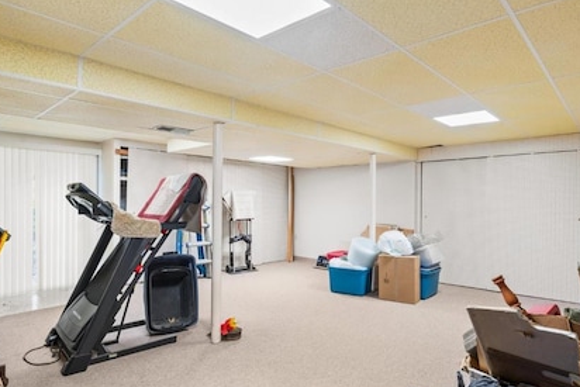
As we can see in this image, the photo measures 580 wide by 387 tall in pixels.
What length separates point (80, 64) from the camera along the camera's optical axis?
260 cm

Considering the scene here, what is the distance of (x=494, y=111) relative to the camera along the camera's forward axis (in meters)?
3.61

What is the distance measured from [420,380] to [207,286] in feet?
12.1

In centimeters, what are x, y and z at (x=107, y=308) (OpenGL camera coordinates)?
(-138, -89, -290)

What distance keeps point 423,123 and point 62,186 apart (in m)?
5.00

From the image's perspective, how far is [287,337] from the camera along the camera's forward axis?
341cm

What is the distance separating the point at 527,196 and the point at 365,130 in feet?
8.26

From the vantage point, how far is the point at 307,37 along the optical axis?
215cm

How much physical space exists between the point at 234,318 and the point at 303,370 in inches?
49.5

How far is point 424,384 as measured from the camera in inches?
95.6

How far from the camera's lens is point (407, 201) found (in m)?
6.29

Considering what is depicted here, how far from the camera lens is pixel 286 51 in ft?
7.78

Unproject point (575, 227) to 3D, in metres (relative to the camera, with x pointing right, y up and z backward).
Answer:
(3.73, -0.44, -4.52)

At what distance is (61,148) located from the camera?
5496mm

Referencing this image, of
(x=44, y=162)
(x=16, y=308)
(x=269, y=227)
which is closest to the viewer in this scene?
(x=16, y=308)

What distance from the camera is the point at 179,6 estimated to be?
1.88 metres

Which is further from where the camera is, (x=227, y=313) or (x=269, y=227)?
(x=269, y=227)

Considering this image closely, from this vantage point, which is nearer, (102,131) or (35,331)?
(35,331)

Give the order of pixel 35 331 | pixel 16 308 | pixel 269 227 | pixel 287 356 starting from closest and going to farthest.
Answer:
pixel 287 356 → pixel 35 331 → pixel 16 308 → pixel 269 227

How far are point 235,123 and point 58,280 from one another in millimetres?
3973

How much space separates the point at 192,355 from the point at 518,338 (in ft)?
8.49

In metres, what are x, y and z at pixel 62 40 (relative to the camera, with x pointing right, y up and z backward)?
(-1.32, 0.90, -2.31)

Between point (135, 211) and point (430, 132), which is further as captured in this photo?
point (135, 211)
